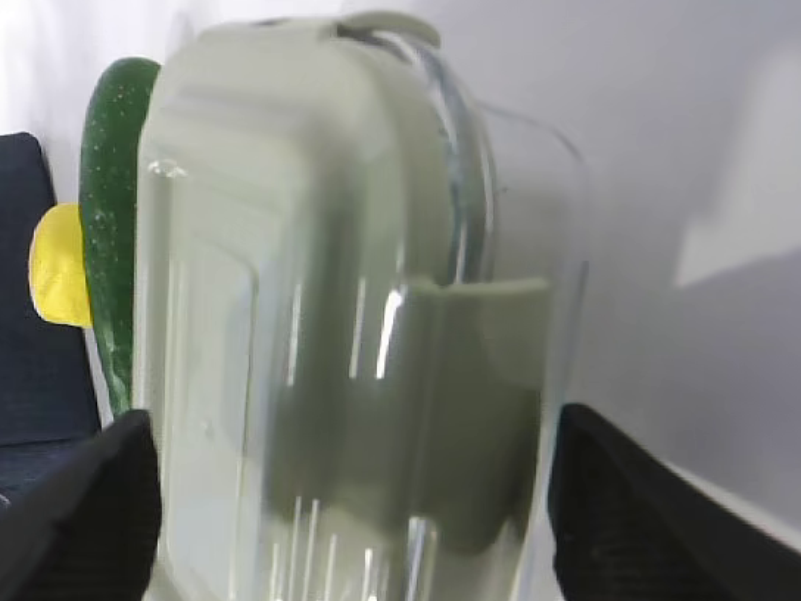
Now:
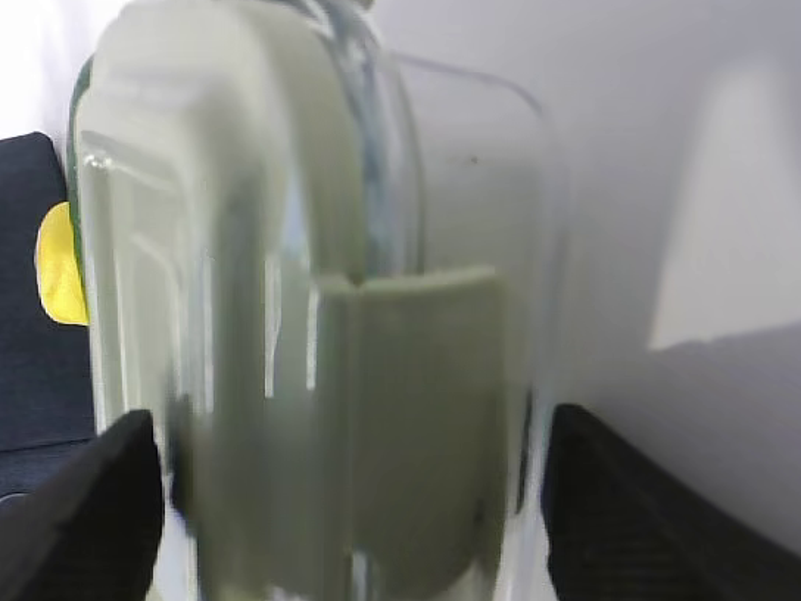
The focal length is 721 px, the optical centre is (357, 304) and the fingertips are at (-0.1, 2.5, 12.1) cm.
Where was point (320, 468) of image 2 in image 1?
[399, 433]
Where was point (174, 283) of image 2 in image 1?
[247, 283]
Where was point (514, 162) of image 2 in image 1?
[540, 193]
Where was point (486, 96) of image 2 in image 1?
[530, 136]
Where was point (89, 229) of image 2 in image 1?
[145, 231]
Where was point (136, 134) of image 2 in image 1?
[215, 148]
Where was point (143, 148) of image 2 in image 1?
[223, 160]
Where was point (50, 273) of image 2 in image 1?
[45, 272]
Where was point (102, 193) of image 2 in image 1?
[162, 199]
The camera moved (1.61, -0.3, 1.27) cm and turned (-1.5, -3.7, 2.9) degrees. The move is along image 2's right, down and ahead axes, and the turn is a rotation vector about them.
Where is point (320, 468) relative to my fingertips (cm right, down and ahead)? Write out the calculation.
In image 1: (399, 433)
Lens distortion: small
With the camera's turn undone = (399, 433) rotated by (1.5, 3.7, -2.9) degrees = (452, 411)
Disparity in x = 452 - 320 = 132 px
Pixels from centre = 452 - 357 = 95 px
Depth = (focal length * move right - pixels from centre * move ahead) / disparity = (721 * 1.61 - 95 * 1.27) / 132 = (1160.81 - 120.65) / 132 = 1040.16 / 132 = 7.9 cm
Right of the camera = (x - centre x) * depth / focal length = (320 - 357) * 7.9 / 721 = -0.4 cm
Down from the camera = (y - centre y) * depth / focal length = (468 - 304) * 7.9 / 721 = 1.8 cm
From the fingertips = (right, down, depth) - fingertips = (-0.4, 1.8, 7.9) - (-0.1, 2.5, 12.1) = (-0.3, -0.7, -4.2) cm
Would closing now pinch that exact spot? no
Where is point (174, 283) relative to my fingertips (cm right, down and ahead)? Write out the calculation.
In image 1: (247, 283)
Lens distortion: small
With the camera's turn undone = (247, 283) rotated by (1.5, 3.7, -2.9) degrees = (293, 269)
Disparity in x = 293 - 174 = 119 px
Pixels from centre = 293 - 357 = -64 px
Depth = (focal length * move right - pixels from centre * move ahead) / disparity = (721 * 1.61 - (-64) * 1.27) / 119 = (1160.81 - (-81.28)) / 119 = 1242.09 / 119 = 10.4 cm
Right of the camera = (x - centre x) * depth / focal length = (174 - 357) * 10.4 / 721 = -2.6 cm
Down from the camera = (y - centre y) * depth / focal length = (283 - 304) * 10.4 / 721 = -0.3 cm
From the fingertips = (right, down, depth) - fingertips = (-2.6, -0.3, 10.4) - (-0.1, 2.5, 12.1) = (-2.5, -2.8, -1.7) cm
Would closing now pinch that exact spot? no
